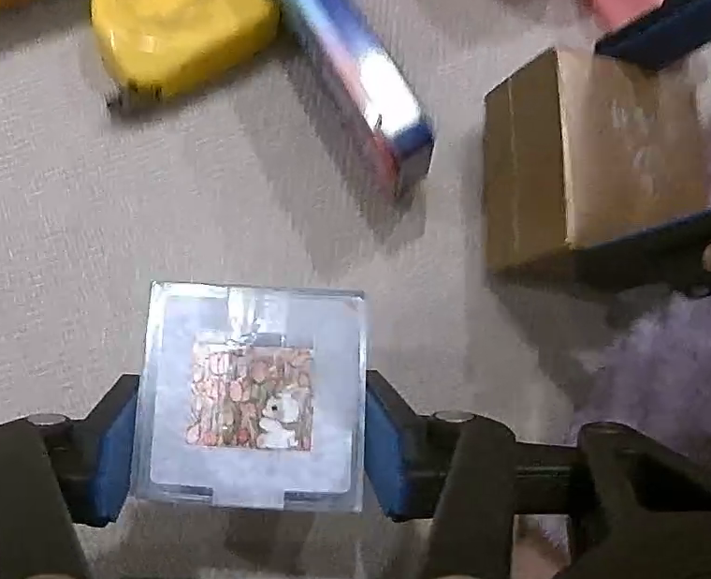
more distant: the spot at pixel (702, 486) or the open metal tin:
Can't see any open metal tin.
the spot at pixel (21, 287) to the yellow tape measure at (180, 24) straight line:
9.9 cm.
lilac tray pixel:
Not visible.
